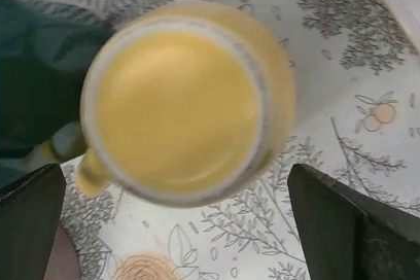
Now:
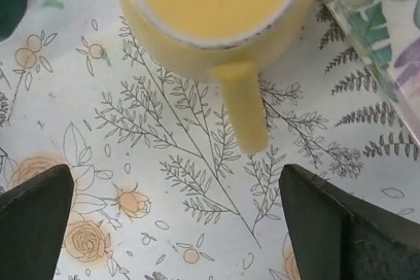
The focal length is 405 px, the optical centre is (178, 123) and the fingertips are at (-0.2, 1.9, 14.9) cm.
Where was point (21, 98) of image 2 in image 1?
[126, 198]
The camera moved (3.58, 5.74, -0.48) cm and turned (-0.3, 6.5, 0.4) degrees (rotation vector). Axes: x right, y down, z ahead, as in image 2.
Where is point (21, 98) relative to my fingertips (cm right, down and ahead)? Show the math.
Match in image 1: (126, 198)
Lens distortion: small
With the camera's turn undone = (126, 198) rotated by (0.3, -6.5, -0.4) degrees = (79, 198)
Disparity in y = 198 - 98 = 100 px
Pixels from centre = 198 - 123 = 75 px
Depth = (focal length * move down - pixels from centre * move ahead) / disparity = (405 * 5.74 - 75 * (-0.48)) / 100 = (2324.7 - (-36)) / 100 = 2360.7 / 100 = 23.6 cm
Right of the camera = (x - centre x) * depth / focal length = (21 - 178) * 23.6 / 405 = -9.1 cm
Down from the camera = (y - centre y) * depth / focal length = (98 - 123) * 23.6 / 405 = -1.5 cm
Offset = (right, down, depth) - fingertips = (-9.1, -1.5, 23.6) - (-0.2, 1.9, 14.9) = (-8.9, -3.4, 8.7) cm
Between the fingers? no
